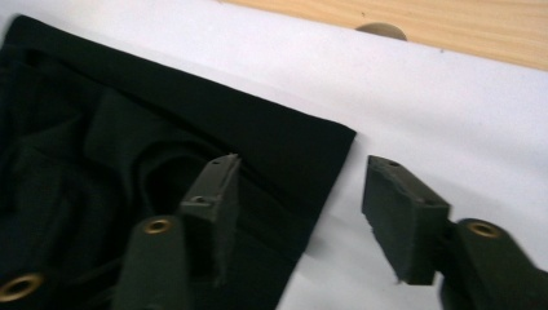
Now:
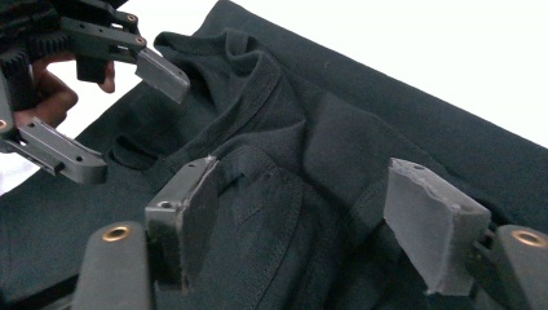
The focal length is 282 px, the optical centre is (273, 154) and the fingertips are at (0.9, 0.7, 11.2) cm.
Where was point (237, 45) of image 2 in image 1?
[10, 59]
